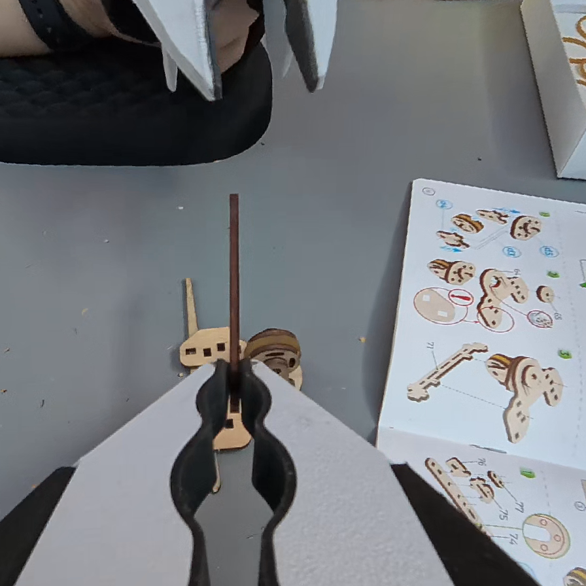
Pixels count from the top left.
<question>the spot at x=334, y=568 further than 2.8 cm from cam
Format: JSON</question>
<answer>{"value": true}</answer>
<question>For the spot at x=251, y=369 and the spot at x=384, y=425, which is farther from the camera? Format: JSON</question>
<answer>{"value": "spot at x=384, y=425"}</answer>
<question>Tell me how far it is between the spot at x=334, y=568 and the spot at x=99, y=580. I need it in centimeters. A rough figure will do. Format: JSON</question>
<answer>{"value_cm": 3}</answer>
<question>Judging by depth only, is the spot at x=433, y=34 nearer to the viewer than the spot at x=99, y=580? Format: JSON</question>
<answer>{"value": false}</answer>
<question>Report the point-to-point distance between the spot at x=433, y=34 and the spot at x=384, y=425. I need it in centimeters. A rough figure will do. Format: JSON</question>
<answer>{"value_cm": 30}</answer>
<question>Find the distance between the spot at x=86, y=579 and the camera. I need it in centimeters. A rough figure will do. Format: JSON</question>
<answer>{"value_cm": 6}</answer>
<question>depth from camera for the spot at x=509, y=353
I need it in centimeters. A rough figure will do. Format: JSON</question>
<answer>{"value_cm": 22}</answer>
